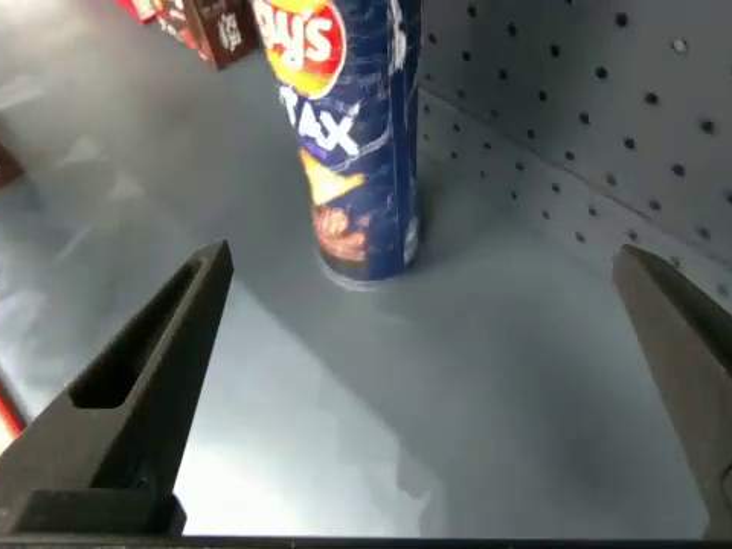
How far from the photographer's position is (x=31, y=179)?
39.0cm

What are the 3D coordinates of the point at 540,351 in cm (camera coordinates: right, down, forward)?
(10.5, 4.6, 29.5)

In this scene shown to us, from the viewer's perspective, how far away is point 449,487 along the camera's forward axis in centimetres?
25.6

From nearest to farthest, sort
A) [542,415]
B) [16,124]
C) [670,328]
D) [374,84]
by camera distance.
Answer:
[670,328]
[374,84]
[542,415]
[16,124]

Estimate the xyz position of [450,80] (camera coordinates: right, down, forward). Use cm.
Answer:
(5.5, -12.5, 31.7)

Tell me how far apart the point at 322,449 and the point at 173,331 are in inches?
7.76

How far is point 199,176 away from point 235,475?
22.4 cm

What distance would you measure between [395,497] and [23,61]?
0.505m

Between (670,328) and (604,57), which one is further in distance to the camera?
(604,57)

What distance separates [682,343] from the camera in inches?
3.55

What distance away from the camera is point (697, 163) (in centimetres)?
22.3

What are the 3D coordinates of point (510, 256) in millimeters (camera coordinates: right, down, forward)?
(98, -12, 333)

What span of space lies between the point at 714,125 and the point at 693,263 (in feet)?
0.277

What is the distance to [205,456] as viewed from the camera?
27.0 centimetres

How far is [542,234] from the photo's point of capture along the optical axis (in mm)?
341

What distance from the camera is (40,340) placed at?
1.032 ft

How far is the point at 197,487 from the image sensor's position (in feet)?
0.860

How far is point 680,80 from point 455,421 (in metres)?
0.198

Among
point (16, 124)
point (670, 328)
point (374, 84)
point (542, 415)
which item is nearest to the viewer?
point (670, 328)

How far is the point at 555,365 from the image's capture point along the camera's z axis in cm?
28.9

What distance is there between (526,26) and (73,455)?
0.869ft

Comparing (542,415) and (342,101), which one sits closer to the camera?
(342,101)

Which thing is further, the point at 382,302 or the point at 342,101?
the point at 382,302
